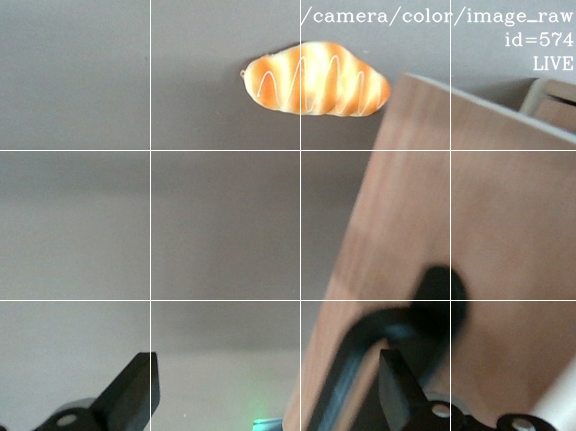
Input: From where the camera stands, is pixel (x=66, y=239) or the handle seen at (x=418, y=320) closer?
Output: the handle seen at (x=418, y=320)
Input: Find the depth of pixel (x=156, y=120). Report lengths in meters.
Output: 0.342 m
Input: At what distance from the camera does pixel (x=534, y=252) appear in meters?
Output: 0.123 m
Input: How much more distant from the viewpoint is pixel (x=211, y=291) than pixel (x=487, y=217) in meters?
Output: 0.310 m
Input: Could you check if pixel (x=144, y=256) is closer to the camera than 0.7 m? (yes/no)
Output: yes
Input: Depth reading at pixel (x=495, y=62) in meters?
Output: 0.373 m
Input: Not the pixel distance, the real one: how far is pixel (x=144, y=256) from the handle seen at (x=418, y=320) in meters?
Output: 0.327 m
